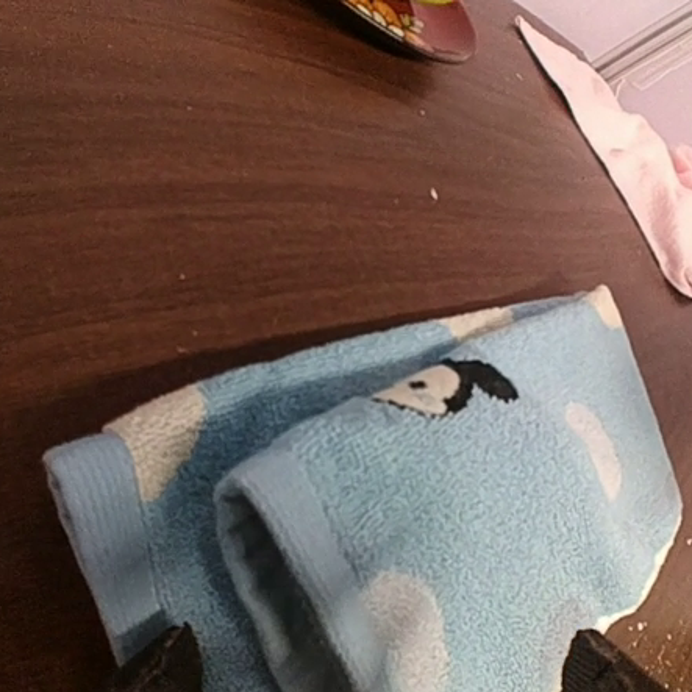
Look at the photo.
### vertical offset of the red flowered plate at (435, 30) from the tool axis in the gripper frame? A rough figure will do. Use a full sentence.
Looking through the wrist camera, the vertical separation between the gripper's forward line and the red flowered plate is 17 centimetres up.

### How far to the left or right of where the gripper is pointing is the red flowered plate? A rough figure will do. Use a full sentence.
In the left-right direction, the red flowered plate is displaced from the claw by 3 centimetres right.

### You're looking through the wrist camera. How would you move to aim straight at the towel at (424, 542)? A rough figure will do. Use a full sentence.
The horizontal and vertical correction to target the towel at (424, 542) is 1 centimetre right and 1 centimetre up.

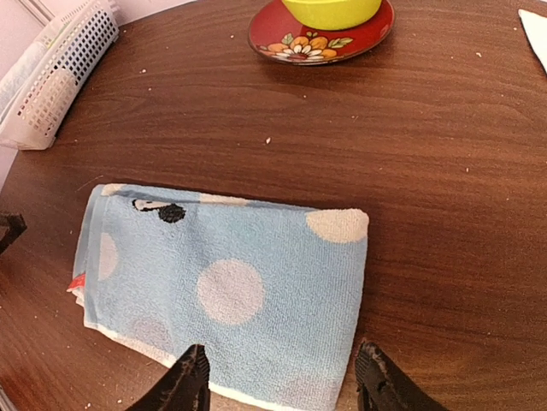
### vertical offset of the yellow bowl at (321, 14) from the tool axis in the gripper frame? A rough figure will do. Use a full sentence.
Looking through the wrist camera, the vertical separation between the gripper's forward line and the yellow bowl is 15 centimetres up.

### How far to the left or right of where the gripper is pointing is the yellow bowl? A rough figure will do. Use a full sentence.
In the left-right direction, the yellow bowl is displaced from the claw by 4 centimetres right.

### You're looking through the wrist camera. How would you move to aim straight at the red flowered plate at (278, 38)? A rough figure will do. Use a full sentence.
The horizontal and vertical correction to target the red flowered plate is 0 centimetres left and 14 centimetres up.

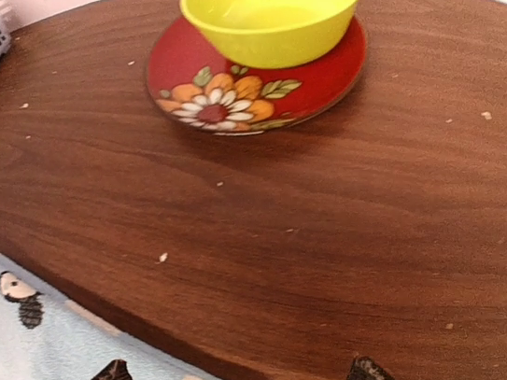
### vertical offset of the yellow bowl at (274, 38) from the tool axis in the gripper frame? A rough figure will do. Use a full sentence.
Looking through the wrist camera, the vertical separation between the gripper's forward line and the yellow bowl is 11 centimetres up.

### How far to the left or right of where the gripper is pointing is the yellow bowl? A rough figure will do. Use a full sentence.
In the left-right direction, the yellow bowl is displaced from the claw by 2 centimetres right.

### You're looking through the wrist camera. How would you move to aim straight at the red flowered plate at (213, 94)? A rough figure will do. Use a full sentence.
The horizontal and vertical correction to target the red flowered plate is 2 centimetres left and 8 centimetres up.

